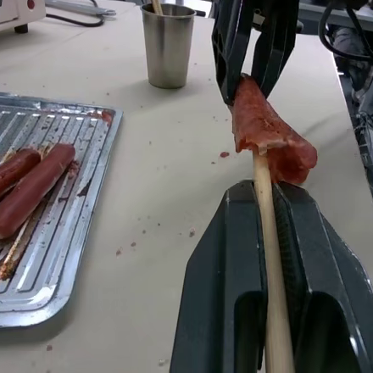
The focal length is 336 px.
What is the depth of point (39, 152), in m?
0.266
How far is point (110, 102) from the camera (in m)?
0.362
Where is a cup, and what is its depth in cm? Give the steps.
Location: (169, 44)
Edges: (167, 4), (167, 88)
Apparent size = 88 − 4 = 84 px
Physical size ≈ 10.1 cm
Distance from the camera = focal length × physical size / apparent size = 336 × 10.1 / 84 = 40.4 cm
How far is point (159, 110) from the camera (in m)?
0.363
